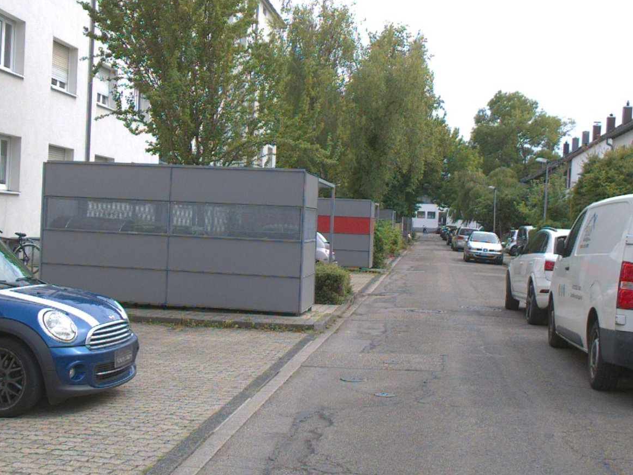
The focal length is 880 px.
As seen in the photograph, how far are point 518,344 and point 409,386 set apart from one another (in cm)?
385

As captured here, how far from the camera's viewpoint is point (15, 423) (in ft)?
21.6

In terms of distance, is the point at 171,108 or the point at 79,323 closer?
the point at 79,323

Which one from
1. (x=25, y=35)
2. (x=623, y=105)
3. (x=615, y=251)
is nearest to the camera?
(x=615, y=251)

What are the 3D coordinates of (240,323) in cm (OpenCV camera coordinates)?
(-115, 123, 1328)

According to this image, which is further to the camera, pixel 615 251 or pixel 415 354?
pixel 415 354

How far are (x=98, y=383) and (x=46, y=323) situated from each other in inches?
26.2

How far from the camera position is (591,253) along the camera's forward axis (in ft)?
31.9

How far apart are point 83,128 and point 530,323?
52.7ft

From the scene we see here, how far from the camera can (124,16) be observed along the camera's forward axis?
19.8 meters

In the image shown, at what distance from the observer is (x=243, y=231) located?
567 inches

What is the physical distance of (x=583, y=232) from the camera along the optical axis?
420 inches

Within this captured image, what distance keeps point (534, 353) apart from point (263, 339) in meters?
3.50

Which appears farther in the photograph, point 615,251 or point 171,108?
point 171,108

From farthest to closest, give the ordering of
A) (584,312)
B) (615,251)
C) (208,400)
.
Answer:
(584,312), (615,251), (208,400)

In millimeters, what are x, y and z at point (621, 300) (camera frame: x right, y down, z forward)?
(2771, 548, 8177)

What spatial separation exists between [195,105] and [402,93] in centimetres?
2476

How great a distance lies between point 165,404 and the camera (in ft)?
24.2

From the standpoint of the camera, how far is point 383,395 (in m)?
8.08

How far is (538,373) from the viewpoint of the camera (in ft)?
31.7

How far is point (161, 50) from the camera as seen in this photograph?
1943cm

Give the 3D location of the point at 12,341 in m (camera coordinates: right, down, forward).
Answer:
(-2.40, 0.78, 6.87)

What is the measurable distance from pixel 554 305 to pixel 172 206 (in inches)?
246
